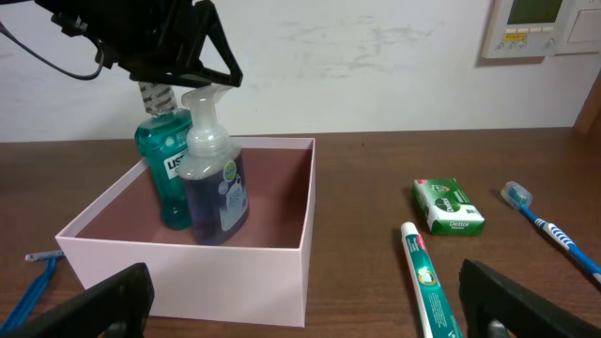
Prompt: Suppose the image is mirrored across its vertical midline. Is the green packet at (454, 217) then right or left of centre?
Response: left

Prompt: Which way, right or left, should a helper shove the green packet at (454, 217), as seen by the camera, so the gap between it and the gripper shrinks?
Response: left

